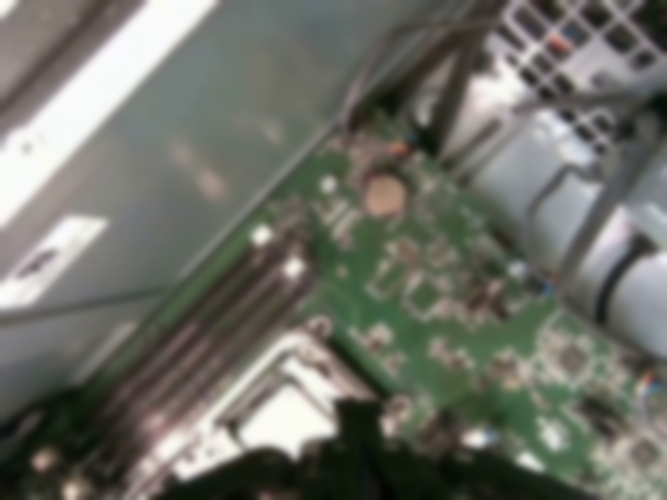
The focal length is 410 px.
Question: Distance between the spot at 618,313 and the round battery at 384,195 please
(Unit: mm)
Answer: approximately 140 millimetres

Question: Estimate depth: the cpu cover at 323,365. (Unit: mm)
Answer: approximately 199 millimetres

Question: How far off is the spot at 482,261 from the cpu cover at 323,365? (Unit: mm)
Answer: approximately 93 millimetres

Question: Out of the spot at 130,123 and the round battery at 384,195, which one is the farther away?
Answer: the round battery at 384,195

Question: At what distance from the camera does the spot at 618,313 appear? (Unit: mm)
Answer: approximately 214 millimetres

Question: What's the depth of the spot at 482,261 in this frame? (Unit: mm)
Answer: approximately 203 millimetres

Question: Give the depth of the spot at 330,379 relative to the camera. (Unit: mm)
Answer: approximately 198 millimetres

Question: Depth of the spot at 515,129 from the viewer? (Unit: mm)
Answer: approximately 217 millimetres

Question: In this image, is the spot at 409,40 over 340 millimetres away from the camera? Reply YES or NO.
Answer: NO

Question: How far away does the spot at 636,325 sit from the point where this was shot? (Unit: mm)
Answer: approximately 214 millimetres

